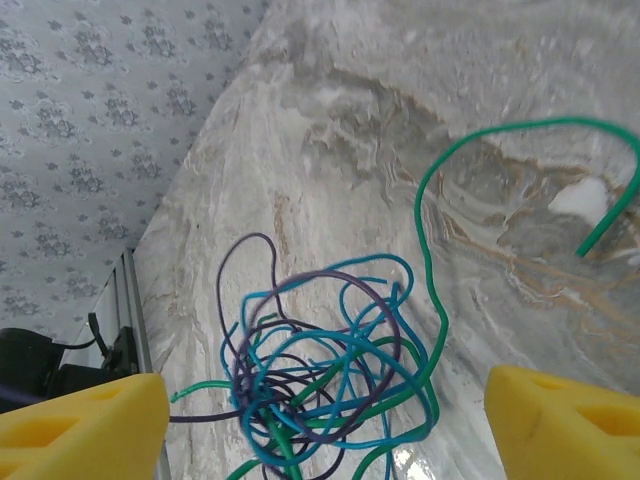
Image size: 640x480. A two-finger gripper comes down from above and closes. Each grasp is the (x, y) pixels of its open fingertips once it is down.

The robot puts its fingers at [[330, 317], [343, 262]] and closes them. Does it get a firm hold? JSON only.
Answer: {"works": true}

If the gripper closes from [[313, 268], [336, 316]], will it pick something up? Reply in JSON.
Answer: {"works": true}

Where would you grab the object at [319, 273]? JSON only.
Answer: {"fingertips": [[326, 317], [341, 261]]}

